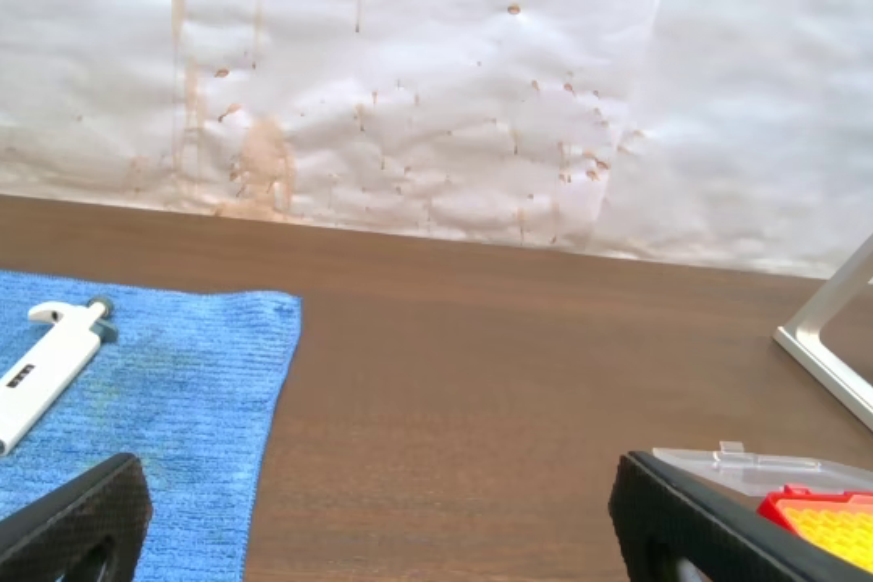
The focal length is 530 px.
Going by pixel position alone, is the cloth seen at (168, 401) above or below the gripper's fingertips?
above
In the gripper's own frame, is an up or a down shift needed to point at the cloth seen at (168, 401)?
down
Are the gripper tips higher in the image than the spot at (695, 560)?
yes
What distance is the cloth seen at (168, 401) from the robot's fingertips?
28.0 centimetres
